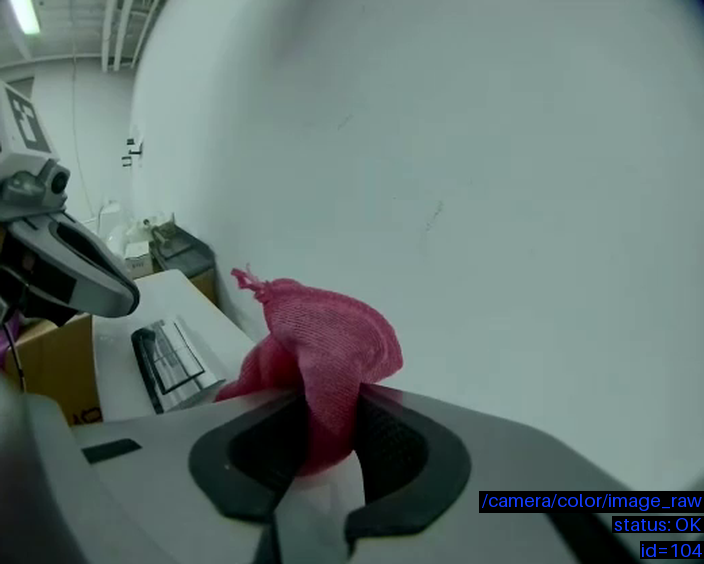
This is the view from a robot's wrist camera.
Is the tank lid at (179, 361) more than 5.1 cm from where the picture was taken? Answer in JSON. {"answer": true}
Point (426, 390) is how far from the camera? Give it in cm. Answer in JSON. {"answer_cm": 18.0}
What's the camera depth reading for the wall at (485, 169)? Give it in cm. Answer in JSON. {"answer_cm": 11.3}
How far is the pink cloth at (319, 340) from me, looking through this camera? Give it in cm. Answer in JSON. {"answer_cm": 9.3}
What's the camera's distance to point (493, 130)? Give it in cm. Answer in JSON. {"answer_cm": 10.1}
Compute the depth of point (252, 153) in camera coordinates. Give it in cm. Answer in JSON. {"answer_cm": 23.0}
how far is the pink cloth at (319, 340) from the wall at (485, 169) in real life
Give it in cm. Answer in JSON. {"answer_cm": 14.7}
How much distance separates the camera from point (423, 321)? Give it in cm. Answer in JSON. {"answer_cm": 16.6}
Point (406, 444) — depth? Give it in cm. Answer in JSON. {"answer_cm": 6.1}
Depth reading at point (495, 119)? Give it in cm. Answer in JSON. {"answer_cm": 9.8}
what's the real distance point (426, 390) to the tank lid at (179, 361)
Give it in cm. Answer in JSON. {"answer_cm": 20.6}
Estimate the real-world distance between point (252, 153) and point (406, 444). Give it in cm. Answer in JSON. {"answer_cm": 32.5}
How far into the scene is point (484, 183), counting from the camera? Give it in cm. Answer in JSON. {"answer_cm": 11.6}
